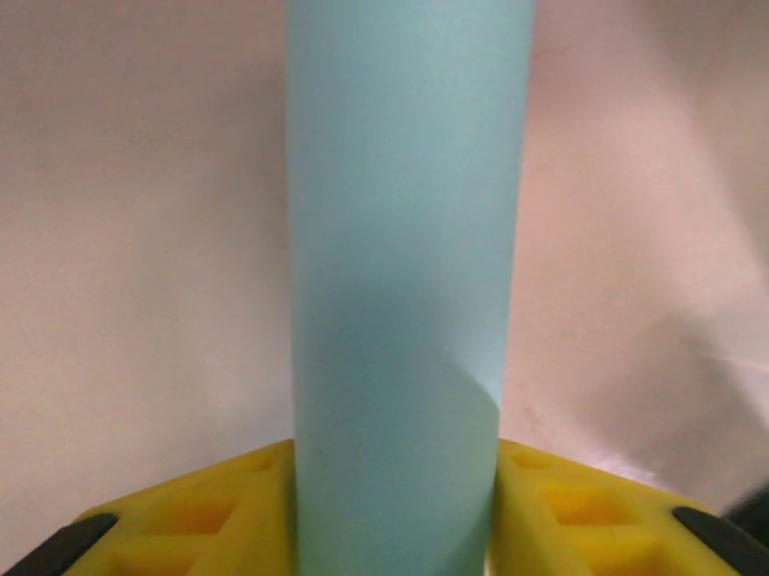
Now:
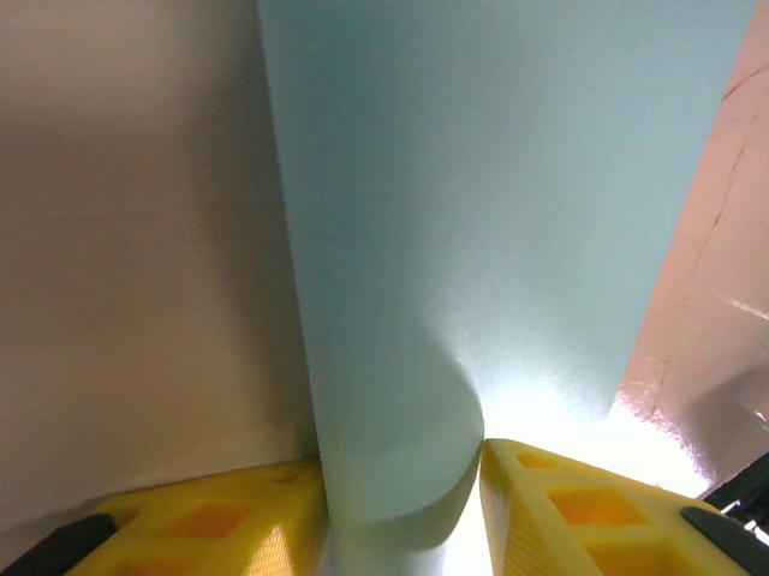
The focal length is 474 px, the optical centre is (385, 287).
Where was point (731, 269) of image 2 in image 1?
[527, 291]
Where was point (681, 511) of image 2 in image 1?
on the gripper
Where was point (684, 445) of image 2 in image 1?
[603, 456]
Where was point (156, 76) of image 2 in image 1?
[121, 227]
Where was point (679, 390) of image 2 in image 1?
[548, 394]
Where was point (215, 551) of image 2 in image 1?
on the gripper
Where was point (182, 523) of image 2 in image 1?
on the gripper
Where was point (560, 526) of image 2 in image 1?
on the gripper
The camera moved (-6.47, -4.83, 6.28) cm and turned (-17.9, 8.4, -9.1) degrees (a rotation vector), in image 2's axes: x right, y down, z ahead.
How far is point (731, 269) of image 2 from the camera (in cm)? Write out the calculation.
In image 1: (527, 291)
Lens distortion: small
Corrected for the turn = (527, 291) rotated by (17.9, -8.4, 9.1) degrees = (467, 159)
Disparity in x = 467 − 731 = -264 px
Pixels from centre = 467 − 385 = 82 px
Depth = (focal length × move right − pixels from centre × move ahead) ÷ disparity = (474 × (-6.47) − 82 × 6.28) ÷ (-264) = (-3066.78 − 514.96) ÷ (-264) = -3581.74 ÷ (-264) = 13.6 cm
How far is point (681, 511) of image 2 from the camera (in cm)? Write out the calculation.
In image 1: it moves with the camera, so can't triangulate
Depth by eye ≈ 6.3 cm
